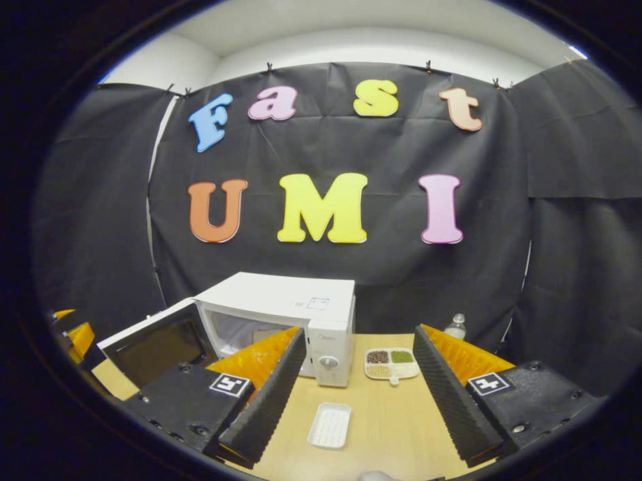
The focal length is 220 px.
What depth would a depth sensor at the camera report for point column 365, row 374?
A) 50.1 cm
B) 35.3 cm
A) 50.1 cm
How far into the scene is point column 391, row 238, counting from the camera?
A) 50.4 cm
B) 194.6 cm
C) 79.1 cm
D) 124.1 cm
C) 79.1 cm
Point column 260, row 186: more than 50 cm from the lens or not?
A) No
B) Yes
B) Yes
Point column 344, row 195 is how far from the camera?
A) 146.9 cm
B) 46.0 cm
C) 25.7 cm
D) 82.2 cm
D) 82.2 cm
